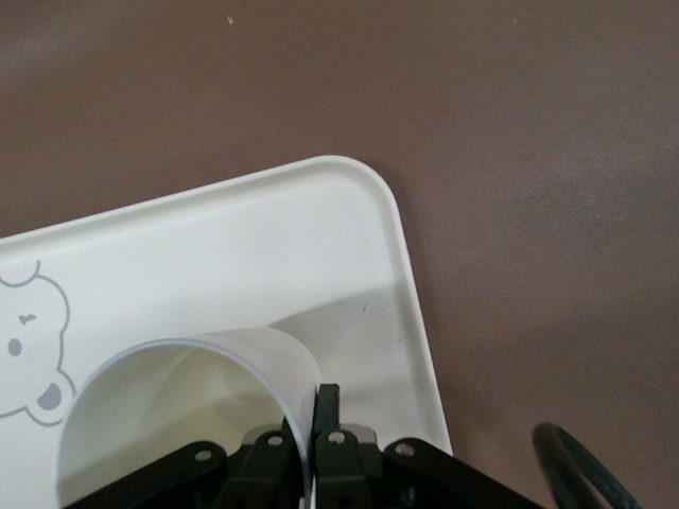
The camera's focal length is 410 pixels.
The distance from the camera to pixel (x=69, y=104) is 0.228 m.
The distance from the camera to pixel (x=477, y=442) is 0.196 m.
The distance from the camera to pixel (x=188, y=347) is 0.185 m.
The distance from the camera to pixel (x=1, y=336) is 0.227 m.
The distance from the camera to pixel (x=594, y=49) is 0.195 m.
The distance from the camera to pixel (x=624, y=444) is 0.188 m.
